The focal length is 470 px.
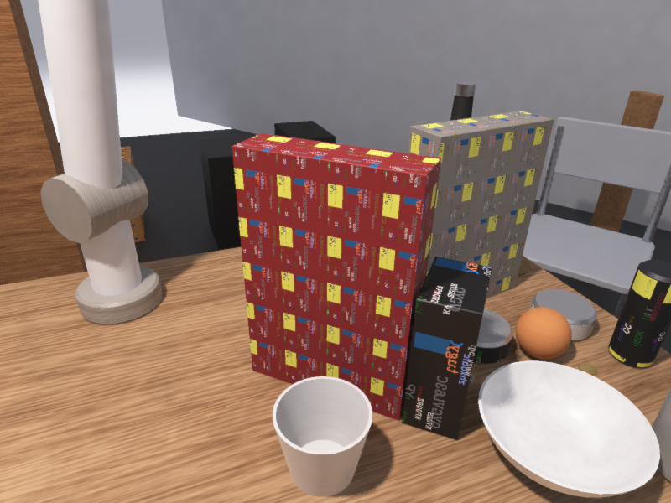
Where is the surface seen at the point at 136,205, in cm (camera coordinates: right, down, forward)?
(-27.2, -6.2, 64.4)

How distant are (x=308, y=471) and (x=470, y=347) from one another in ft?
0.61

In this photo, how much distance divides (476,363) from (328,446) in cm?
22.7

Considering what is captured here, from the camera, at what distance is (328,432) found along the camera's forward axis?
491 mm

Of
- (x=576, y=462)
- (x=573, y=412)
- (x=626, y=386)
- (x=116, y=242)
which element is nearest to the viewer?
(x=576, y=462)

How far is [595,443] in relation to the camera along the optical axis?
0.49 metres

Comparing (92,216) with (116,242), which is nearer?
(92,216)

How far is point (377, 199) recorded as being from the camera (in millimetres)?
415

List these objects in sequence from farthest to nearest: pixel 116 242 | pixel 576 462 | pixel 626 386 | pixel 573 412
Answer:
pixel 116 242, pixel 626 386, pixel 573 412, pixel 576 462

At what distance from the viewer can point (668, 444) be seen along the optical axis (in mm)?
453

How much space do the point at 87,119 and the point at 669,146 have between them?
69.17 inches

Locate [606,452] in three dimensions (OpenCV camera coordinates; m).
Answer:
(0.276, 0.204, 0.480)

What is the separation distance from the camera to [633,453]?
459 mm

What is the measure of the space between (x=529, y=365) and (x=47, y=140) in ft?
4.43

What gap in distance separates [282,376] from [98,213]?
306mm

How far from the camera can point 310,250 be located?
469 mm

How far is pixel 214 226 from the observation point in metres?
2.60

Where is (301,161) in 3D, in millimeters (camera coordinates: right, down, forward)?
(-31, -82, 429)

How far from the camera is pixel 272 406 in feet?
1.77

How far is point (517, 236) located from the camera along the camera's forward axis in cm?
71.0

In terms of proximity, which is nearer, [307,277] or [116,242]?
[307,277]

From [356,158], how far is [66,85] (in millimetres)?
346
